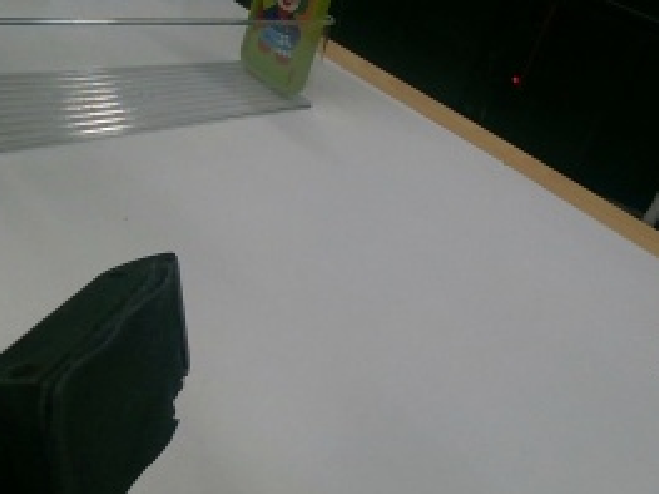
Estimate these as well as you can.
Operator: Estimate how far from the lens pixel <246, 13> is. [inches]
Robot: It's about 18.3 in away.
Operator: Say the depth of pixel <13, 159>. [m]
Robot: Close to 0.311 m.
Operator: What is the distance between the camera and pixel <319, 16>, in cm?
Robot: About 41.9 cm.
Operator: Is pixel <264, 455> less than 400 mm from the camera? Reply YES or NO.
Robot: YES
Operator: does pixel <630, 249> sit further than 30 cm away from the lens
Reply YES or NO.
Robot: YES
